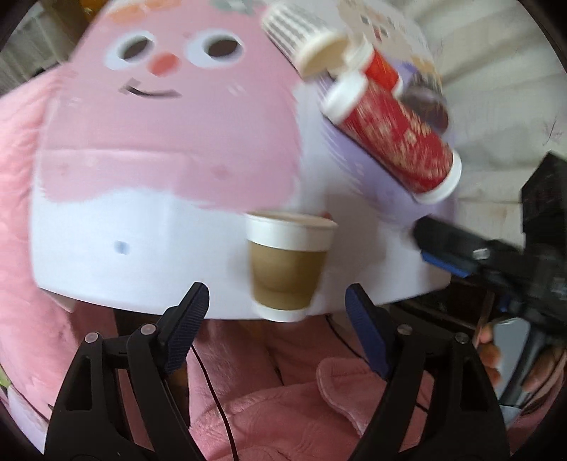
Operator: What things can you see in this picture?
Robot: A tabletop with a cartoon face, a tan and white cup-like object, several cylindrical containers, black gripper jaws, pink fabric and part of a hand.
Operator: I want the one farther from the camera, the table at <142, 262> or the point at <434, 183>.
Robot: point at <434, 183>
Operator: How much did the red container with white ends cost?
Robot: I can't tell its price from the photo.
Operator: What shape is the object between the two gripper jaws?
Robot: It is roughly a cylinder that narrows a little toward the bottom, like a cup.
